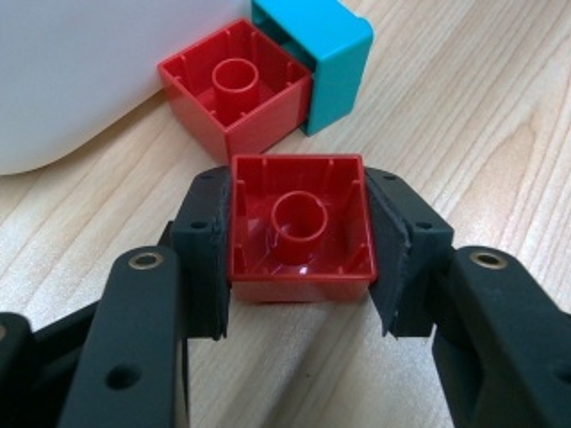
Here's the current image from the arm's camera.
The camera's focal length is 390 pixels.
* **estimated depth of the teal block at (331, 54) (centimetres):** 10.1
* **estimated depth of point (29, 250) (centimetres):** 10.6
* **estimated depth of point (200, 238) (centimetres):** 7.0
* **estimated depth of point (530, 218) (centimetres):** 11.6
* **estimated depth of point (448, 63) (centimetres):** 14.2
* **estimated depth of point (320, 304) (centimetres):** 10.3
